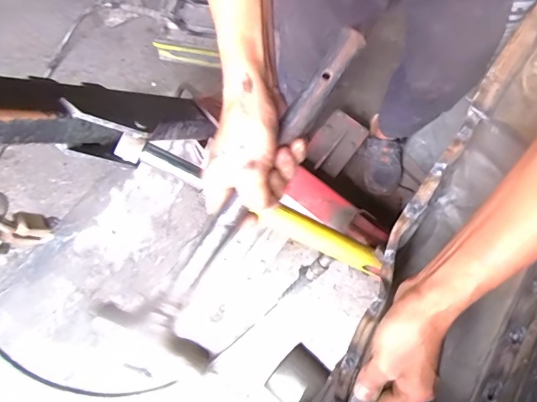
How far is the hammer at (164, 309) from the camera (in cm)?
36.4
